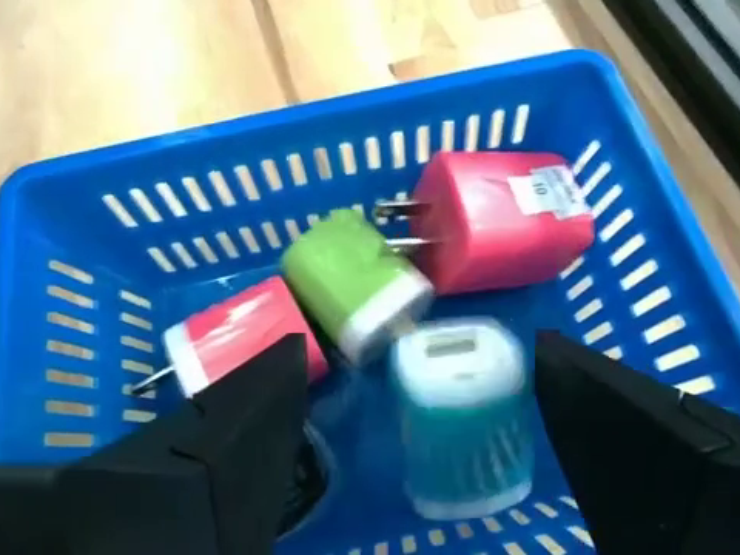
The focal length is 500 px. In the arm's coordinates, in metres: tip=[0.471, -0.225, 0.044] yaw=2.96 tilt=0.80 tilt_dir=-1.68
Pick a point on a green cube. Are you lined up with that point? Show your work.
Green cube: at (343, 281)
Going straight down, the gripper lands at: (431, 398)
Offset right in the picture ≈ -0.023 m
Offset up in the picture ≈ 0.026 m
Picture right, in the arm's axes = (cos(yaw), sin(yaw)) = (cos(2.96), sin(2.96)) = (-0.984, 0.181)
Picture up, in the arm's axes = (-sin(yaw), cos(yaw)) = (-0.181, -0.984)
Move = offset right × picture right + offset up × picture up = -0.023 × (-0.984, 0.181) + 0.026 × (-0.181, -0.984) = (0.018, -0.030) m
New position = tip + move = (0.471, -0.225) + (0.018, -0.030) = (0.489, -0.255) m
Distance to move = √(0.018² + (-0.030)²) = 0.035 m
Lined up (within 0.02 m)? 0.035 ≥ 0.02, so no
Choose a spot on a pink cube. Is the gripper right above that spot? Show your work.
Pink cube: at (500, 221)
Going straight down, the gripper lands at: (431, 398)
Offset right in the picture ≈ 0.019 m
Offset up in the picture ≈ 0.037 m
Picture right, in the arm's axes = (cos(yaw), sin(yaw)) = (cos(2.96), sin(2.96)) = (-0.984, 0.181)
Picture up, in the arm's axes = (-sin(yaw), cos(yaw)) = (-0.181, -0.984)
Move = offset right × picture right + offset up × picture up = 0.019 × (-0.984, 0.181) + 0.037 × (-0.181, -0.984) = (-0.025, -0.033) m
New position = tip + move = (0.471, -0.225) + (-0.025, -0.033) = (0.446, -0.258) m
Distance to move = √((-0.025)² + (-0.033)²) = 0.041 m
Lined up (within 0.02 m)? 0.041 ≥ 0.02, so no
